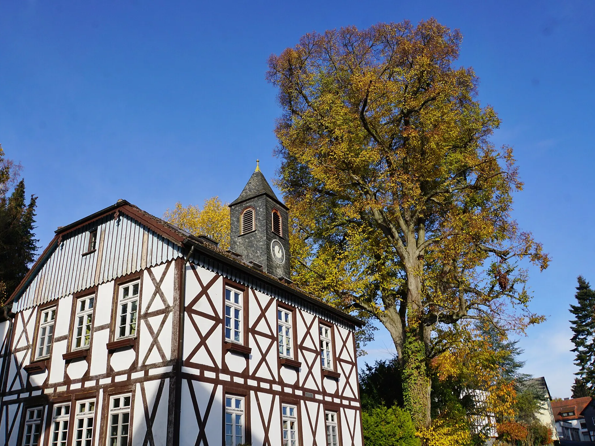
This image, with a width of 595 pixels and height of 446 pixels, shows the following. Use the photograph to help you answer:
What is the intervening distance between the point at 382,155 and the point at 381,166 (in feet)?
1.76

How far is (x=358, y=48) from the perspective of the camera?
25.9m

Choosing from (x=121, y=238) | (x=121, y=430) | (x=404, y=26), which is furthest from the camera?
(x=404, y=26)

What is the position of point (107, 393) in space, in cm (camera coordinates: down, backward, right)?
(426, -1256, -474)

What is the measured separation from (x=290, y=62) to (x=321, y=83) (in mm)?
2151

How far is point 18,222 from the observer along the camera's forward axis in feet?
114

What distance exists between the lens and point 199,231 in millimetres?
35962

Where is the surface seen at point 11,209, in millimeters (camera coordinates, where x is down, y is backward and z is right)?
(-909, -34772, -19809)

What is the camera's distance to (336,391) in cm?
1862

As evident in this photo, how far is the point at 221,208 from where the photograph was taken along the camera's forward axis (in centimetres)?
3748

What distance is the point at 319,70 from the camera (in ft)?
86.9

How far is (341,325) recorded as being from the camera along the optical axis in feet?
67.1

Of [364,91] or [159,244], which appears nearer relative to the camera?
[159,244]

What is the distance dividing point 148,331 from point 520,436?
3529cm

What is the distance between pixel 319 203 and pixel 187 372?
1538cm

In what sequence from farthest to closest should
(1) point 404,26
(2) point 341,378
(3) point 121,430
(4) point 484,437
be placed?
1. (4) point 484,437
2. (1) point 404,26
3. (2) point 341,378
4. (3) point 121,430

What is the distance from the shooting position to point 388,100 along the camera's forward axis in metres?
22.7

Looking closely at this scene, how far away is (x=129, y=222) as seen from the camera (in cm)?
1462

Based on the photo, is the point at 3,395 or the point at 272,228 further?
the point at 272,228

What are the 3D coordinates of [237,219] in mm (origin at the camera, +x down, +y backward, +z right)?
(-145, -22213, -2655)

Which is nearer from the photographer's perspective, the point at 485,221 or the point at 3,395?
the point at 3,395

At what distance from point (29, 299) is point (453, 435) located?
16.7 metres

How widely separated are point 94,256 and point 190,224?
70.1ft
